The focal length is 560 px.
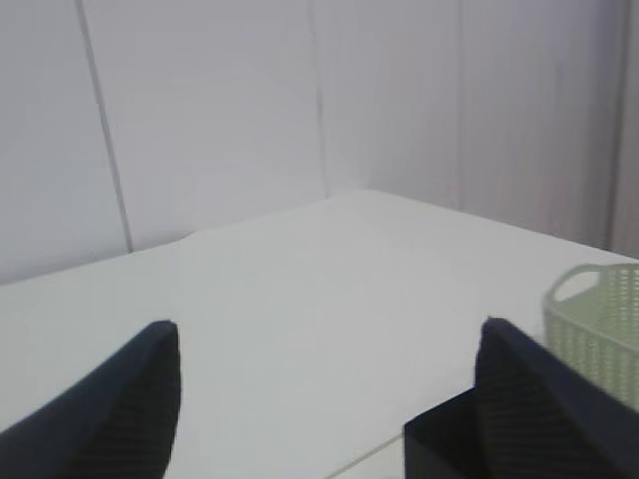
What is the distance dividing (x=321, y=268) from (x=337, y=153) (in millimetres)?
374

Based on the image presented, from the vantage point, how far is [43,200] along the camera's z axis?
797 mm

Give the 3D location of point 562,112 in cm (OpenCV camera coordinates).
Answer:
(65.6, -34.3, 150.4)

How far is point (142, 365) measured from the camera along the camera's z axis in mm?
99

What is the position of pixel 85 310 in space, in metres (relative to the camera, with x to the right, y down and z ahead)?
(-0.287, 0.087, 0.692)

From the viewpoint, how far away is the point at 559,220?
1.621 m

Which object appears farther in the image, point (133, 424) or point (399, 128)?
point (399, 128)

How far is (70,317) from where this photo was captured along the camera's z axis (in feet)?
2.210

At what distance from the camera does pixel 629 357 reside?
1.284 feet

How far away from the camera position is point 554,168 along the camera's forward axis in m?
1.542

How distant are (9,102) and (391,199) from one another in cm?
66.0

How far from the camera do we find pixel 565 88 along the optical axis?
1490 millimetres

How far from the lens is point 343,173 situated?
1.108 m

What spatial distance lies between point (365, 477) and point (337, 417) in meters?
0.070

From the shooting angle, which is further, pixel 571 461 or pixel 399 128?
pixel 399 128

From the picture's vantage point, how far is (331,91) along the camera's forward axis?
1037 mm

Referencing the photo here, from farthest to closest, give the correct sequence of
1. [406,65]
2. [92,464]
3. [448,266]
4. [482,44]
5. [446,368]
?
[482,44], [406,65], [448,266], [446,368], [92,464]

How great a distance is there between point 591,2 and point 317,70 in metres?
0.925

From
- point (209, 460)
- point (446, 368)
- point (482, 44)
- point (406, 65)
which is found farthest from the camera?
point (482, 44)

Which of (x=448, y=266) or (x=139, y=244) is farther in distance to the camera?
(x=139, y=244)

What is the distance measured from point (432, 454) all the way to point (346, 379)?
0.779 feet

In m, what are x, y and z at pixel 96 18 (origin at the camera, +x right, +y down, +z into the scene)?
(-0.311, -0.309, 0.770)

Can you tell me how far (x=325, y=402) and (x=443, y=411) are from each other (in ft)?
0.649
